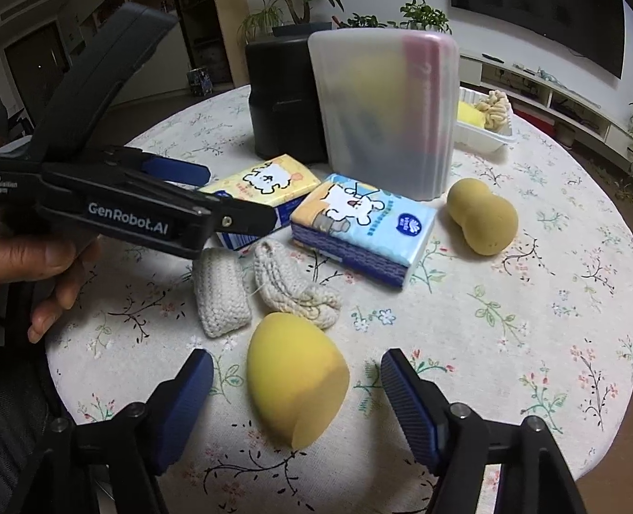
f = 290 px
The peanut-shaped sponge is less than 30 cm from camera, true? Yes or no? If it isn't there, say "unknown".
Yes.
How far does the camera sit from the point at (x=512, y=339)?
12.7 cm.
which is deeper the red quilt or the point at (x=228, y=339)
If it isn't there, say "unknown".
unknown
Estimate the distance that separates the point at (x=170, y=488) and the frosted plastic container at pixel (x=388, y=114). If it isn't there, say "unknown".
24.2 cm.
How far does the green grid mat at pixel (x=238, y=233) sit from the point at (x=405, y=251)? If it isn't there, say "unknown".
unknown
